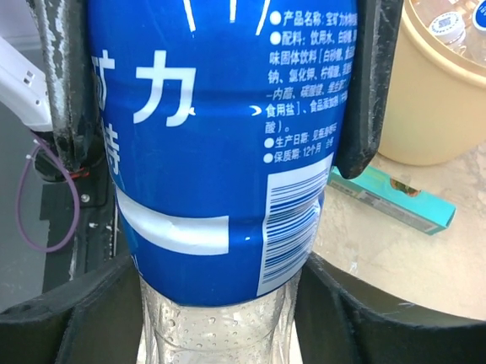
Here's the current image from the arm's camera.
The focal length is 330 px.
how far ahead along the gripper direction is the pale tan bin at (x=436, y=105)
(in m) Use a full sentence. Projected onto the approach axis, the distance from the fingertips to the pale tan bin comes to 0.273 metres.
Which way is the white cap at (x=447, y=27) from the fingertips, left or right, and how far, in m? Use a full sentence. Taken left-right from the claw, the white cap at (x=447, y=27) is located 0.233 metres right.
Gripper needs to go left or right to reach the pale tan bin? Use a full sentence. Relative to the end effector, the pale tan bin falls on the right.
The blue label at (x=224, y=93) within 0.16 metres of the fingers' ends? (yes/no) Yes.
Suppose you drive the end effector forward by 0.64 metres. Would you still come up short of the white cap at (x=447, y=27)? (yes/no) No.
